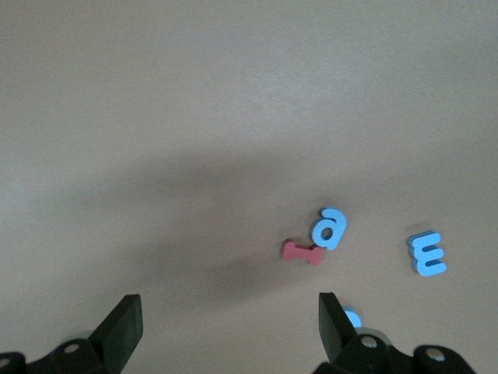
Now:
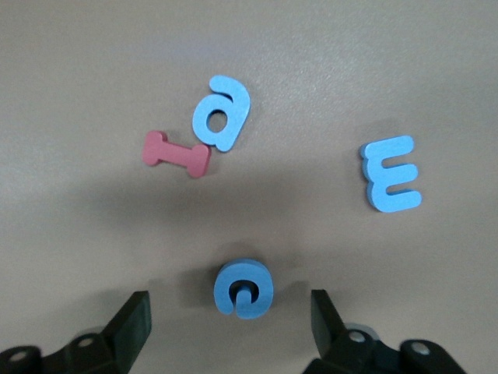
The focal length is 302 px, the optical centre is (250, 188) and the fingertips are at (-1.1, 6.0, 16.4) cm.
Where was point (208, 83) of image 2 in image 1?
[321, 213]
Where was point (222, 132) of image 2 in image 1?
[329, 239]
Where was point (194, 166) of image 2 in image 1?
[314, 259]
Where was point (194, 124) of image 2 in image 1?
[313, 236]
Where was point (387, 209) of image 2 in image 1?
[426, 274]
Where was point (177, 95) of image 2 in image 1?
[298, 218]
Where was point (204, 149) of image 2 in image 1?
[319, 250]
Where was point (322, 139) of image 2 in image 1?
[386, 236]
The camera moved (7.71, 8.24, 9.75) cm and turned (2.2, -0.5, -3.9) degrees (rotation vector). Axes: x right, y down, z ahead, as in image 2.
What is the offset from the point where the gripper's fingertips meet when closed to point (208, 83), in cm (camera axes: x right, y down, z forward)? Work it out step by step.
Same point in image 1: (321, 213)
Lens distortion: small
Without the rotation = (321, 213) rotated by (-2.2, 0.5, 3.9) degrees = (322, 230)
Parallax in y = 230 - 83 = 147 px
Pixels from centre = 230 - 188 = 42 px
Depth = (focal length * move down - pixels from centre * move ahead) / parallax = (302 * 8.24 - 42 * 9.75) / 147 = (2488.48 - 409.5) / 147 = 2078.98 / 147 = 14.1 cm
Right of the camera = (x - centre x) * depth / focal length = (208 - 250) * 14.1 / 302 = -2.0 cm
Down from the camera = (y - centre y) * depth / focal length = (83 - 188) * 14.1 / 302 = -4.9 cm
Offset = (right, down, depth) - fingertips = (-2.0, -4.9, 14.1) - (-1.1, 6.0, 16.4) = (-0.9, -10.9, -2.3) cm
Would closing now pinch that exact spot? no
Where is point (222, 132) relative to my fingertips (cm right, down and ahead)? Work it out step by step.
Same point in image 1: (329, 239)
Lens distortion: small
Without the rotation = (329, 239) rotated by (-2.2, 0.5, 3.9) degrees = (328, 257)
Parallax in y = 257 - 132 = 125 px
Pixels from centre = 257 - 188 = 69 px
Depth = (focal length * move down - pixels from centre * move ahead) / parallax = (302 * 8.24 - 69 * 9.75) / 125 = (2488.48 - 672.75) / 125 = 1815.73 / 125 = 14.5 cm
Right of the camera = (x - centre x) * depth / focal length = (222 - 250) * 14.5 / 302 = -1.3 cm
Down from the camera = (y - centre y) * depth / focal length = (132 - 188) * 14.5 / 302 = -2.7 cm
Offset = (right, down, depth) - fingertips = (-1.3, -2.7, 14.5) - (-1.1, 6.0, 16.4) = (-0.2, -8.7, -1.9) cm
Would closing now pinch that exact spot? no
